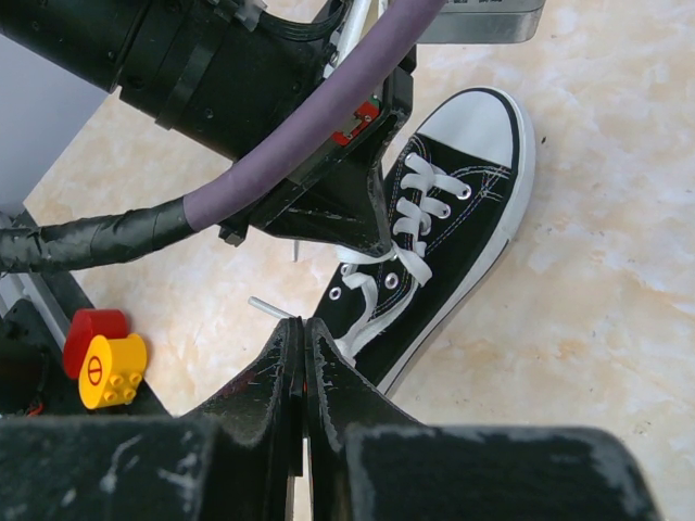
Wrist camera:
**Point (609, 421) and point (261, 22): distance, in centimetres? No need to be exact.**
~25 centimetres

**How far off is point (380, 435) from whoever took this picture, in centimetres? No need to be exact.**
~3 centimetres

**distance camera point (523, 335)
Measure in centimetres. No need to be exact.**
~28 centimetres

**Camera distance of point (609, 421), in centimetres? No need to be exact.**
~25 centimetres

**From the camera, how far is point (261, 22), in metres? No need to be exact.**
~0.16 metres

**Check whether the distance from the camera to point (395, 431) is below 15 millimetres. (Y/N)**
N

